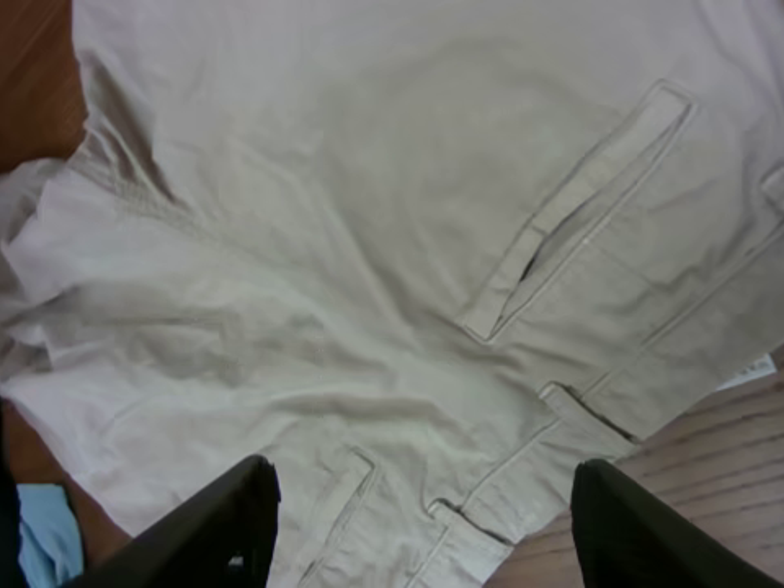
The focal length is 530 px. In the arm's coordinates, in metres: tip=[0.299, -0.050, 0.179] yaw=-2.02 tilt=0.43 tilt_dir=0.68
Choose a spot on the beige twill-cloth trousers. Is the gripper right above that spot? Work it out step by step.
Beige twill-cloth trousers: at (425, 231)
Where the gripper would land: (572, 276)
Error right in the image ~ -0.081 m
Error up in the image ~ 0.018 m
Image right, in the arm's axes = (cos(yaw), sin(yaw)) = (cos(-2.02), sin(-2.02)) = (-0.434, -0.901)
Image up, in the arm's axes = (-sin(yaw), cos(yaw)) = (0.901, -0.434)
Move = error right * image right + error up * image up = -0.081 * (-0.434, -0.901) + 0.018 * (0.901, -0.434) = (0.051, 0.065) m
New position = tip + move = (0.299, -0.050) + (0.051, 0.065) = (0.350, 0.015) m
Length of the move = sqrt(0.051**2 + 0.065**2) = 0.083 m
Lined up (within 0.02 m)? 0.083 >= 0.02, so no
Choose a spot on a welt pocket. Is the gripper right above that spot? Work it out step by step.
Welt pocket: at (618, 164)
Where the gripper would land: (572, 276)
Error right in the image ~ 0.017 m
Error up in the image ~ 0.055 m
Image right, in the arm's axes = (cos(yaw), sin(yaw)) = (cos(-2.02), sin(-2.02)) = (-0.434, -0.901)
Image up, in the arm's axes = (-sin(yaw), cos(yaw)) = (0.901, -0.434)
Move = error right * image right + error up * image up = 0.017 * (-0.434, -0.901) + 0.055 * (0.901, -0.434) = (0.042, -0.039) m
New position = tip + move = (0.299, -0.050) + (0.042, -0.039) = (0.341, -0.089) m
Length of the move = sqrt(0.042**2 + (-0.039)**2) = 0.057 m
Lined up (within 0.02 m)? 0.057 >= 0.02, so no
